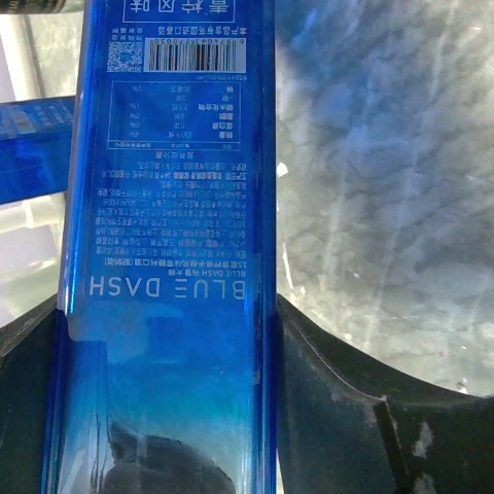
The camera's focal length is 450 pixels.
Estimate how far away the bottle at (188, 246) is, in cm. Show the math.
Physical span ≈ 5.8 cm
Endpoints: (62, 245), (275, 248)
Span in pixels = √((275 - 62)² + (248 - 245)²) = 213 px
Distance from the camera = focal length · physical span / span in pixels = 450 · 5.8 / 213 = 12.3 cm
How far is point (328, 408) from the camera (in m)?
0.07
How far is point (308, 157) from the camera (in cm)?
19.9
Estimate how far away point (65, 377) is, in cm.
11.4
